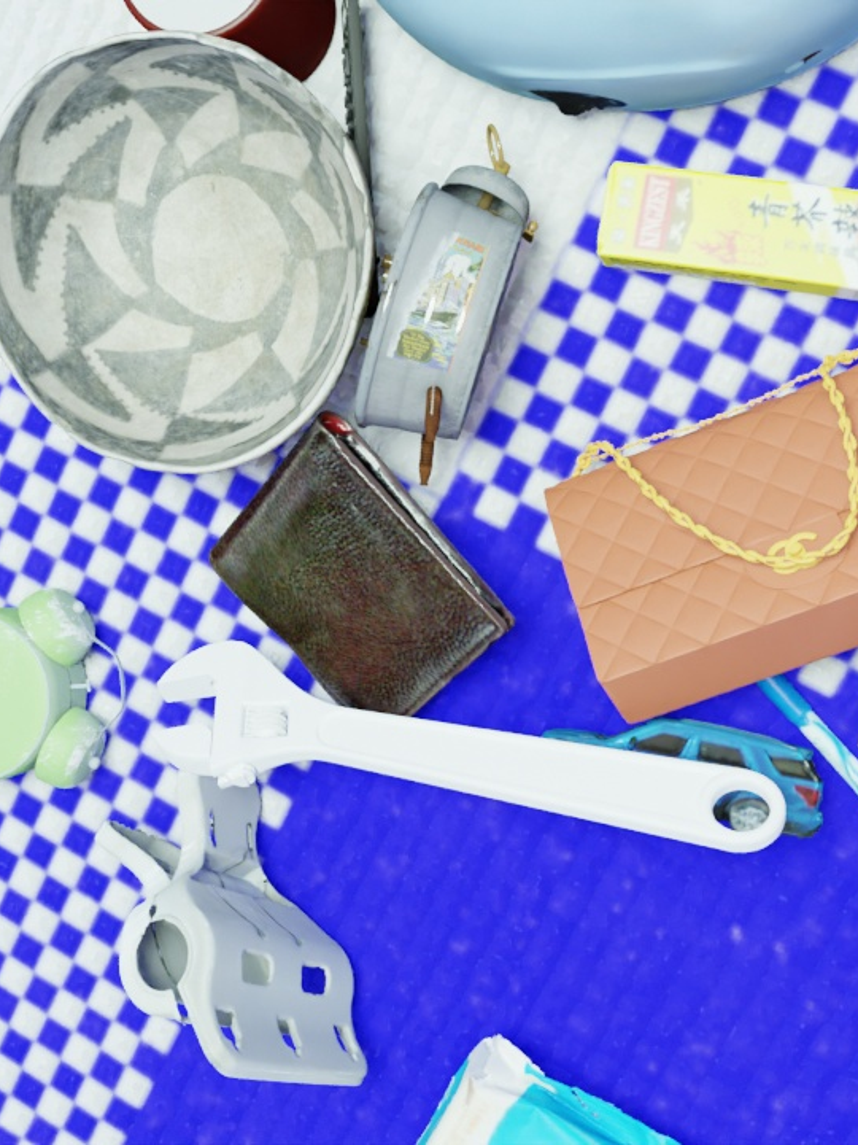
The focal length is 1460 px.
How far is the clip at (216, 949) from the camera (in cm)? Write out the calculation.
Edge pixels: (182, 775), (346, 1086)
Physical size ~ 15.2 cm
Apparent size = sqrt((346 - 182)**2 + (1086 - 775)**2) = 352 px
Depth = focal length * physical size / apparent size = 1460 * 15.2 / 352 = 63.0 cm
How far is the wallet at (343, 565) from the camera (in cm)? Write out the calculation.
Edge pixels: (268, 477), (452, 679)
Physical size ~ 11.9 cm
Apparent size = sqrt((452 - 268)**2 + (679 - 477)**2) = 273 px
Depth = focal length * physical size / apparent size = 1460 * 11.9 / 273 = 63.6 cm
